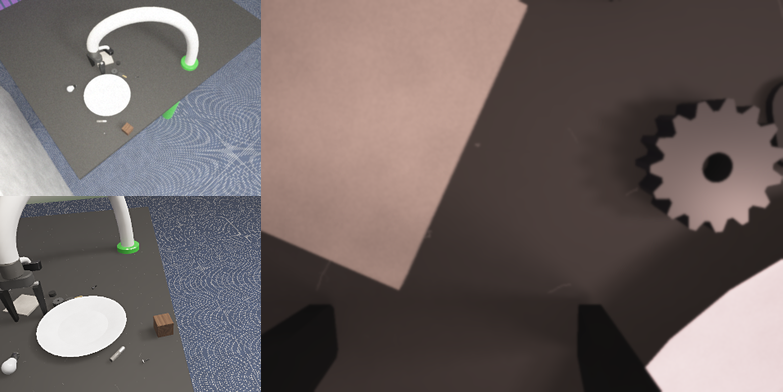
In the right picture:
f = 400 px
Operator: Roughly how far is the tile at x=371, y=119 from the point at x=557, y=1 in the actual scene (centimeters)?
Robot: 5.8
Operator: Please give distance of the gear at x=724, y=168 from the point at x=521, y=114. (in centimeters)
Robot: 5.6
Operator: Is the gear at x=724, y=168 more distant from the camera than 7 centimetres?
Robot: Yes.
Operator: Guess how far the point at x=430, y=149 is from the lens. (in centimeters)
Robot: 10.8
